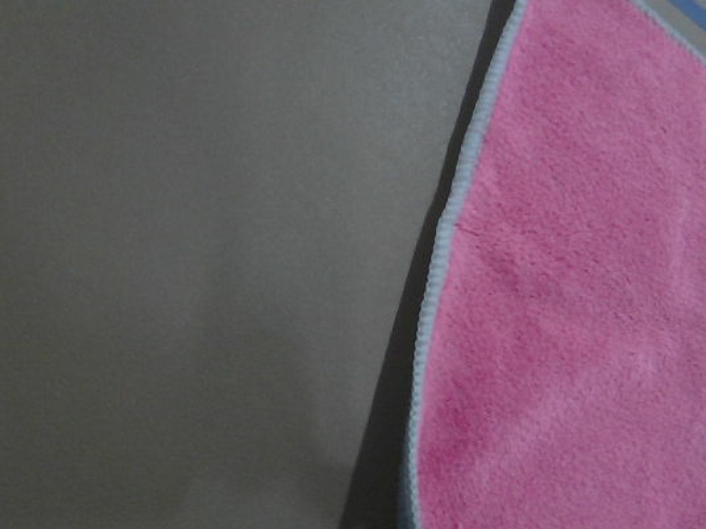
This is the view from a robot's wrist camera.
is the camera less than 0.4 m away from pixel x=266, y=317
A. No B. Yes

B. Yes

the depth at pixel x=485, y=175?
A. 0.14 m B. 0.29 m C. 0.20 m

C. 0.20 m

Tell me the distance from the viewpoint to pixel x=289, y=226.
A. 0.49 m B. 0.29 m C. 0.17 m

C. 0.17 m

